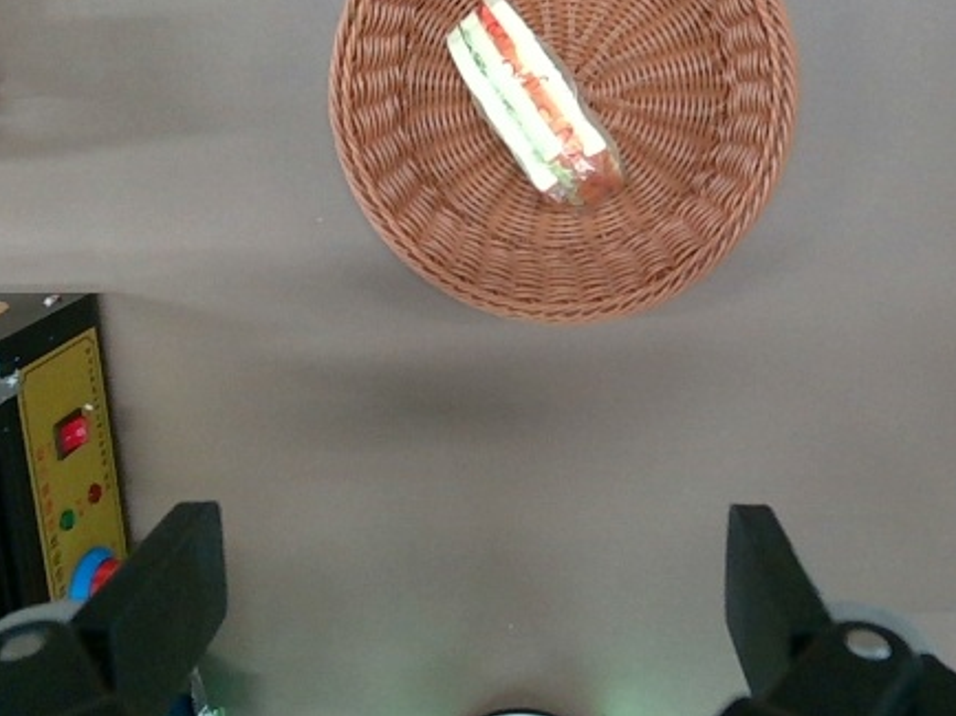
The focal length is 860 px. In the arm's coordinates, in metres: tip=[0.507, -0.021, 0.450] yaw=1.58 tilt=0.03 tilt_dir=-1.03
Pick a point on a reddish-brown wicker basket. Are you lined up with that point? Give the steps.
Reddish-brown wicker basket: at (410, 190)
Spot straight below the gripper: (543, 201)
Error right in the picture ≈ -0.090 m
Error up in the picture ≈ 0.011 m
Picture right, in the arm's axes = (cos(yaw), sin(yaw)) = (cos(1.58), sin(1.58)) = (-0.009, 1.000)
Picture up, in the arm's axes = (-sin(yaw), cos(yaw)) = (-1.000, -0.009)
Move = error right × picture right + error up × picture up = -0.090 × (-0.009, 1.000) + 0.011 × (-1.000, -0.009) = (-0.010, -0.090) m
Goal = tip + move = (0.507, -0.021) + (-0.010, -0.090) = (0.497, -0.111) m
Length of the move = √((-0.010)² + (-0.090)²) = 0.091 m
Lined up (within 0.02 m)? 0.091 ≥ 0.02, so no
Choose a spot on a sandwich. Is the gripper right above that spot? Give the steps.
Sandwich: at (536, 104)
Spot straight below the gripper: (543, 201)
Error right in the picture ≈ 0.000 m
Error up in the picture ≈ 0.069 m
Picture right, in the arm's axes = (cos(yaw), sin(yaw)) = (cos(1.58), sin(1.58)) = (-0.009, 1.000)
Picture up, in the arm's axes = (-sin(yaw), cos(yaw)) = (-1.000, -0.009)
Move = error right × picture right + error up × picture up = 0.000 × (-0.009, 1.000) + 0.069 × (-1.000, -0.009) = (-0.069, -0.001) m
Goal = tip + move = (0.507, -0.021) + (-0.069, -0.001) = (0.438, -0.022) m
Length of the move = √((-0.069)² + (-0.001)²) = 0.069 m
Lined up (within 0.02 m)? 0.069 ≥ 0.02, so no
